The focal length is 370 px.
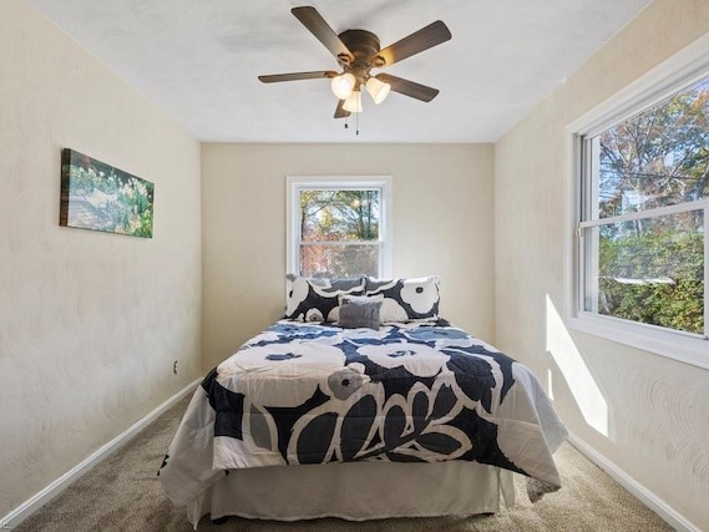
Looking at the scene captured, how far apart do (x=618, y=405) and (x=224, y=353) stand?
10.6 ft

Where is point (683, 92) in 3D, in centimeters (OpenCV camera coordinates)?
(155, -81, 173)

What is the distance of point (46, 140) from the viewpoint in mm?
1892

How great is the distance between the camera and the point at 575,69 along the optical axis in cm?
235

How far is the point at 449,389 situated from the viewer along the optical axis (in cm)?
165

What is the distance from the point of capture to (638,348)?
6.07 feet

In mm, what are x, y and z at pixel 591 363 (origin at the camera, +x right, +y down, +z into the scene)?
(1434, 589, 2231)

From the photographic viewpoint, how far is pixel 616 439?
2.01 metres

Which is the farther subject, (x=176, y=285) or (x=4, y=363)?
(x=176, y=285)

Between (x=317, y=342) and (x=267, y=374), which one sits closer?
(x=267, y=374)

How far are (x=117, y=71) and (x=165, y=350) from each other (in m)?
2.02

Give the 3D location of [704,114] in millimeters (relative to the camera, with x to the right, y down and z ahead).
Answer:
(1549, -672, 1620)

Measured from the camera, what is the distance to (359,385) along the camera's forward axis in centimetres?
166

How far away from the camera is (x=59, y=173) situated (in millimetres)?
1970

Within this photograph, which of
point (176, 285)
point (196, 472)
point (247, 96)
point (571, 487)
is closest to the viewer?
point (196, 472)

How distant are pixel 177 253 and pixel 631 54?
135 inches

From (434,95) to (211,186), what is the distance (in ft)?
8.17

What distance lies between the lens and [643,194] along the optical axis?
1.97 metres

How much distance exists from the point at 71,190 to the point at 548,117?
3102mm

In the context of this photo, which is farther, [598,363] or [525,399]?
[598,363]

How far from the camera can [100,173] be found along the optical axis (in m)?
2.25

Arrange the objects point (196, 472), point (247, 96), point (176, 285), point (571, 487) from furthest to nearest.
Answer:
1. point (176, 285)
2. point (247, 96)
3. point (571, 487)
4. point (196, 472)

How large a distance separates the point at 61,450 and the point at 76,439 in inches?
4.2
